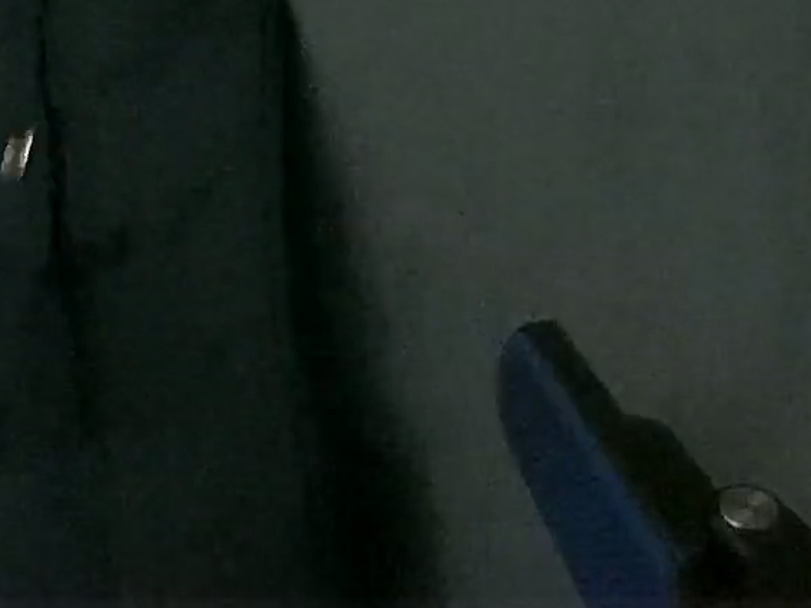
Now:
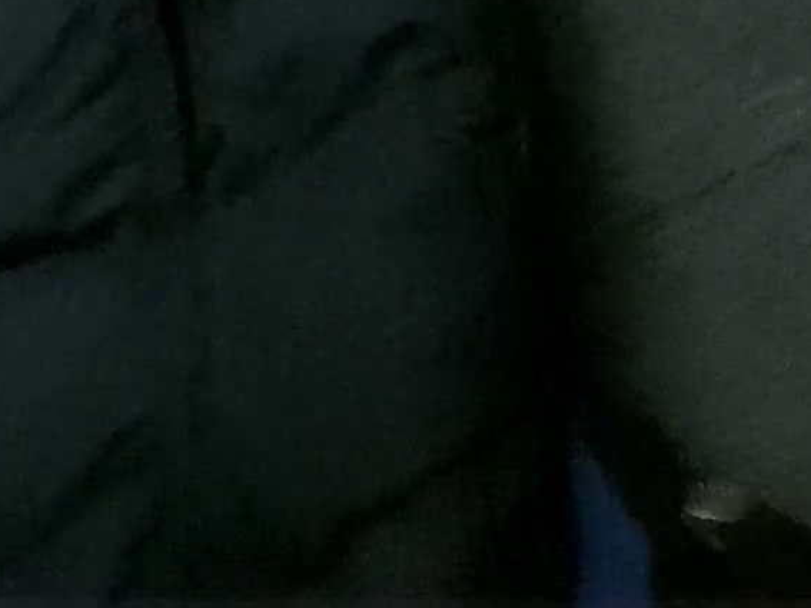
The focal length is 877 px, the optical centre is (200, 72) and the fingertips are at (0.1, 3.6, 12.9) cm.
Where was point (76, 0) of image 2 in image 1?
out of view
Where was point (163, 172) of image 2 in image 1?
[68, 419]
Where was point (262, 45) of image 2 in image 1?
[138, 312]
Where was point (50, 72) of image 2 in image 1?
out of view
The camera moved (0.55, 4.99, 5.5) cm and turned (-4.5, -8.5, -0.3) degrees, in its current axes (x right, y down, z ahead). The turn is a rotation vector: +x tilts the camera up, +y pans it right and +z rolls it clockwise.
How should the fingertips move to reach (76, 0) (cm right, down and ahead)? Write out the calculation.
Match in image 1: out of view, so can't triangulate
Depth by eye ≈ 21.1 cm
Right of the camera = (x - centre x) · depth / focal length = (76 - 200) · 21.1 / 877 = -3.0 cm
Down from the camera = (y - centre y) · depth / focal length = (0 - 72) · 21.1 / 877 = -1.7 cm
Offset = (right, down, depth) - fingertips = (-3.0, -1.7, 21.1) - (0.1, 3.6, 12.9) = (-3.1, -5.3, 8.2) cm
Between the fingers? no
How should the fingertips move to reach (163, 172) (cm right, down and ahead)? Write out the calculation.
Match in image 1: (68, 419)
Lens distortion: too large to triangulate
Depth by eye ≈ 17.5 cm
Right of the camera = (x - centre x) · depth / focal length = (163 - 200) · 17.5 / 877 = -0.7 cm
Down from the camera = (y - centre y) · depth / focal length = (172 - 72) · 17.5 / 877 = 2.0 cm
Offset = (right, down, depth) - fingertips = (-0.7, 2.0, 17.5) - (0.1, 3.6, 12.9) = (-0.8, -1.6, 4.6) cm
Between the fingers? no
